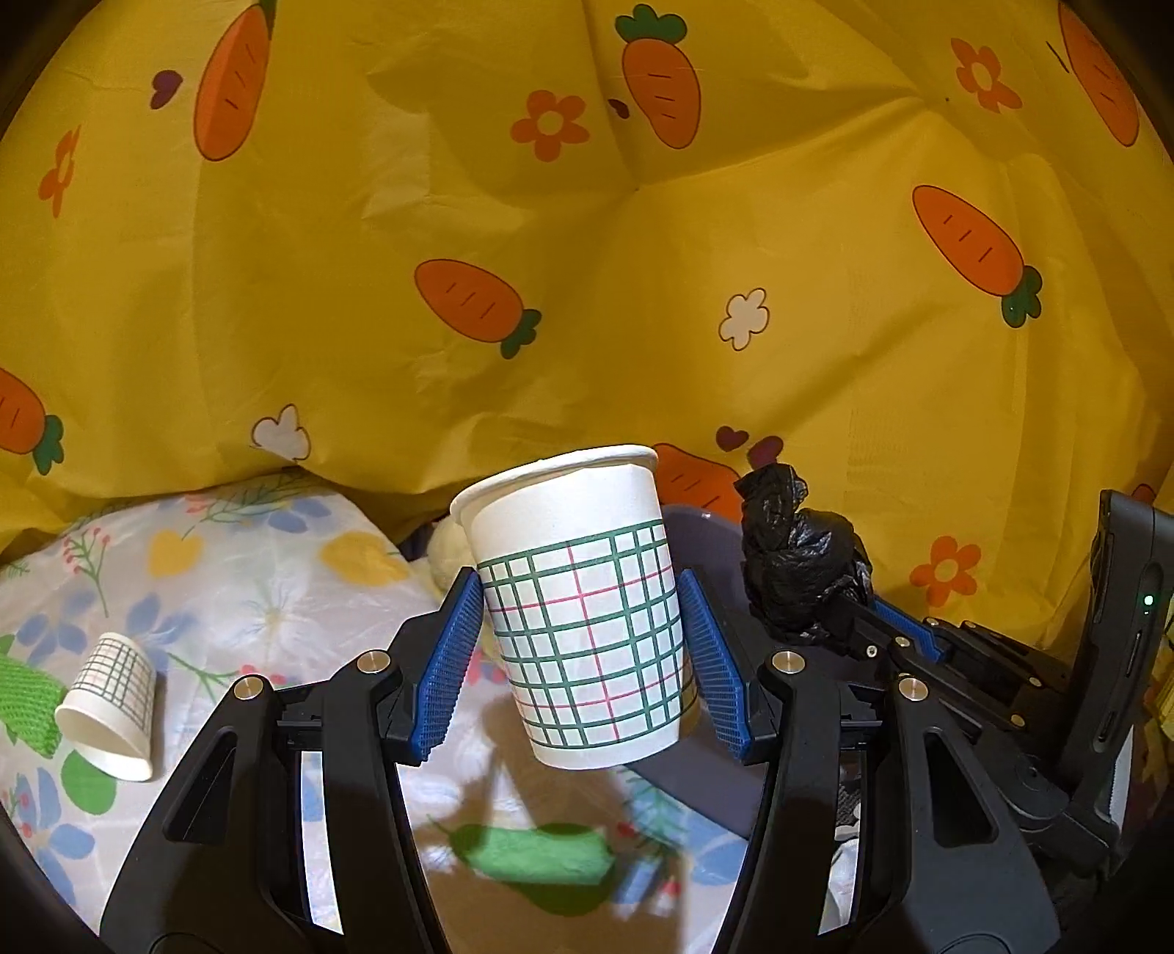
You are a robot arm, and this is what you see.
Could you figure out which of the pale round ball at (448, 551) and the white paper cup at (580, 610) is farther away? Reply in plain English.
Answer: Of the pair the pale round ball at (448, 551) and the white paper cup at (580, 610), the one farther out is the pale round ball.
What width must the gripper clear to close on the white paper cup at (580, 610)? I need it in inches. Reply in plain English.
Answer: Edge to edge, the white paper cup at (580, 610) spans 1.8 inches.
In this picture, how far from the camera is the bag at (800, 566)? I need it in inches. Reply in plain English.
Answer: In this image, the depth of the bag at (800, 566) is roughly 6.4 inches.
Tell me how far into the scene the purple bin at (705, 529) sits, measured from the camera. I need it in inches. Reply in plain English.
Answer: The camera is separated from the purple bin at (705, 529) by 15.8 inches.
